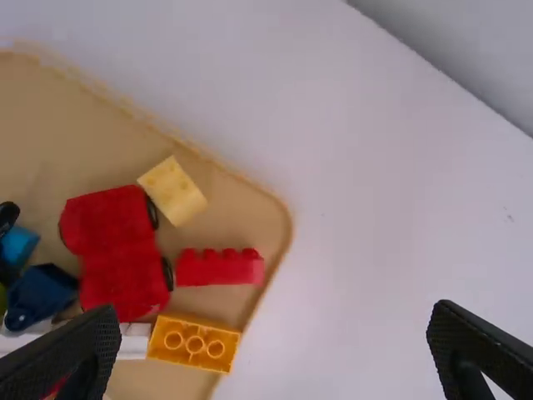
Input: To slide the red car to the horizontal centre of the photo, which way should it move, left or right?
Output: right
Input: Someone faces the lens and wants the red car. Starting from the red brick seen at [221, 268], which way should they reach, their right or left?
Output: right
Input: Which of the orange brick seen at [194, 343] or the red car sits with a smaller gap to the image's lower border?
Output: the orange brick
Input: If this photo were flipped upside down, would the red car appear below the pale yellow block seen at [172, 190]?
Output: no
